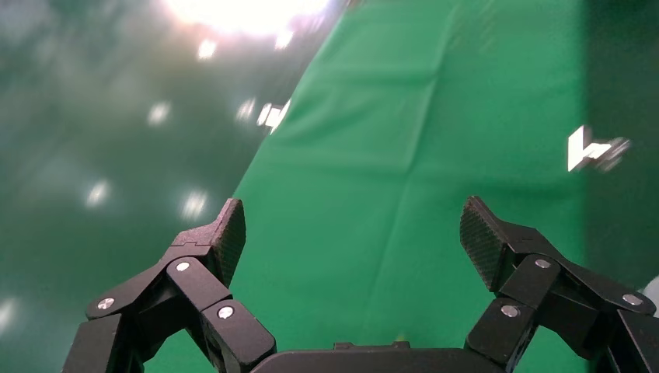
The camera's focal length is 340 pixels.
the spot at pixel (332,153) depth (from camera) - 25.5 inches
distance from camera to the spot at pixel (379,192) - 22.8 inches
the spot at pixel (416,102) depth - 27.0 inches
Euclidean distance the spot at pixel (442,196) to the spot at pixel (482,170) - 3.5 inches
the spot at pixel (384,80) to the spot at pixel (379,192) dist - 11.6 inches
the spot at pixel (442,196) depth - 21.8 inches
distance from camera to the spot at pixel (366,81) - 29.4 inches
